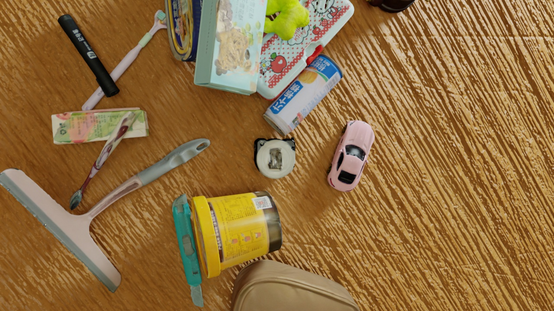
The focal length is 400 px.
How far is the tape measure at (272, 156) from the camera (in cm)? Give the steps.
Edge pixels: (253, 158), (295, 158)
Physical span parallel to the image plane ≈ 6.7 cm
Apparent span = 295 - 253 = 42 px
Distance from the camera = focal length · physical span / apparent span = 400 · 6.7 / 42 = 63.8 cm
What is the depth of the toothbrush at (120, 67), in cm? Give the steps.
Edge pixels: (165, 13), (88, 110)
Physical span parallel to the image plane ≈ 18.3 cm
Apparent span = √((165 - 88)² + (110 - 13)²) = 124 px
Distance from the camera = focal length · physical span / apparent span = 400 · 18.3 / 124 = 59.0 cm
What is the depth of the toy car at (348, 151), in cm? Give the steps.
Edge pixels: (363, 121), (338, 190)
Physical span parallel to the image plane ≈ 12.2 cm
Apparent span = √((363 - 338)² + (190 - 121)²) = 73 px
Distance from the camera = focal length · physical span / apparent span = 400 · 12.2 / 73 = 66.8 cm
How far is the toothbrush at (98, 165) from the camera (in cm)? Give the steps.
Edge pixels: (133, 111), (69, 207)
Physical span parallel to the image plane ≈ 16.2 cm
Apparent span = √((133 - 69)² + (207 - 111)²) = 115 px
Distance from the camera = focal length · physical span / apparent span = 400 · 16.2 / 115 = 56.3 cm
